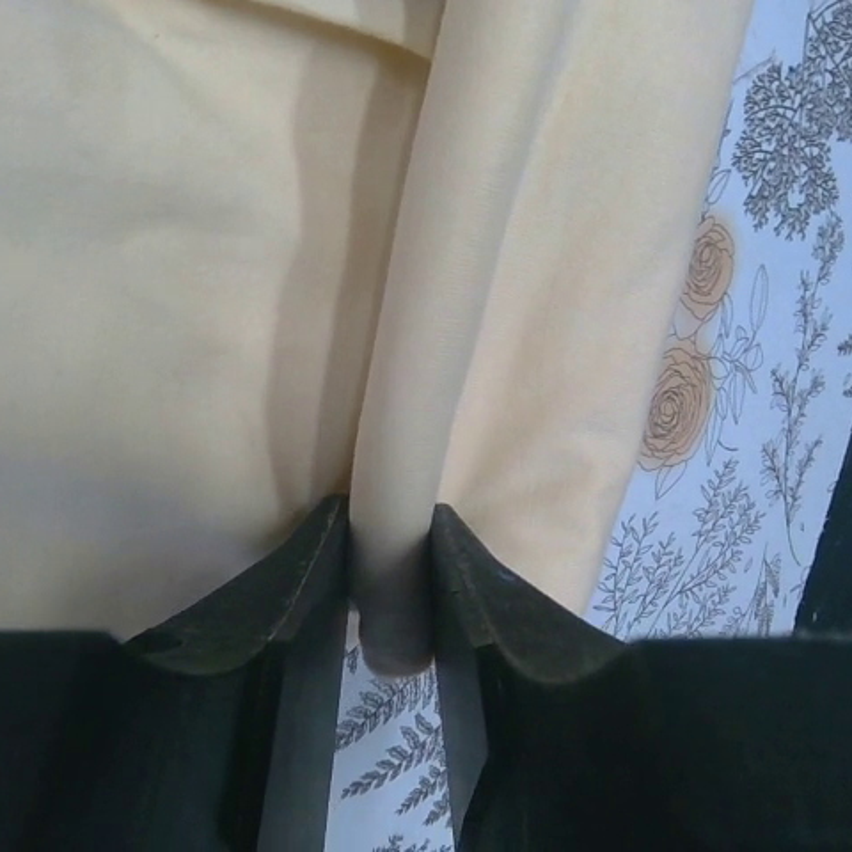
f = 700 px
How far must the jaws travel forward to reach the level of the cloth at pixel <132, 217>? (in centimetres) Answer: 1.8 centimetres
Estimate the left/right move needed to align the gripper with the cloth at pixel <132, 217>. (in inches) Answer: Left 1.6 inches
